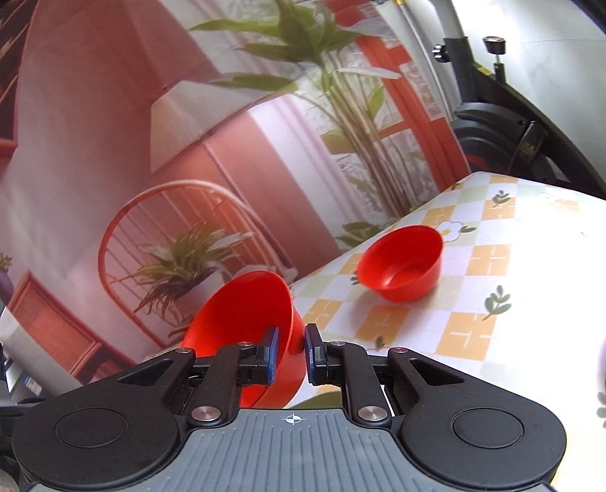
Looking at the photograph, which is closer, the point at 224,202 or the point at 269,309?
the point at 269,309

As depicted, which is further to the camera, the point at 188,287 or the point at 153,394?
the point at 188,287

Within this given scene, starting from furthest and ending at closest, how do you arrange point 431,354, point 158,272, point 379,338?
1. point 158,272
2. point 379,338
3. point 431,354

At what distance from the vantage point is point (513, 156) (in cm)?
46.2

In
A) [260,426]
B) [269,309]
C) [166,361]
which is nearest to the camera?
[260,426]

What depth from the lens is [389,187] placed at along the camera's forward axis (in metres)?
0.598

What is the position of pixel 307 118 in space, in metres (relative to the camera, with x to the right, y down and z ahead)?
(0.036, -0.298, 0.523)

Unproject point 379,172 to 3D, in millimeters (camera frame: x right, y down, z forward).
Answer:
(198, -204, 582)

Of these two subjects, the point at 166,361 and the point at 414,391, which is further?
the point at 166,361

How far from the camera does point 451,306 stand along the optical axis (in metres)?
0.280

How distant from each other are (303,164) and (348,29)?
333 millimetres

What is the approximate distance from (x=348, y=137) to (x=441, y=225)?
279 mm

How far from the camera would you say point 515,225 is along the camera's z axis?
0.956ft

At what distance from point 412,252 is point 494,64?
0.499 metres

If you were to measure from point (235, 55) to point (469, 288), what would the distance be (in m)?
0.564

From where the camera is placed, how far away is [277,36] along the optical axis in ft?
1.431

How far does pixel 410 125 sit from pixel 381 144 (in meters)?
0.085

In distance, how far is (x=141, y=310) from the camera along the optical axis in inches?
25.13

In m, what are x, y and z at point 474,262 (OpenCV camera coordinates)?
(0.231, -0.002, 0.301)

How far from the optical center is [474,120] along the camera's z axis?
1.782 ft

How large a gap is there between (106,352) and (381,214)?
0.827 meters

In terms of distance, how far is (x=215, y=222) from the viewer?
58.5cm

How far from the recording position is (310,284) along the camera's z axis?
0.502 metres
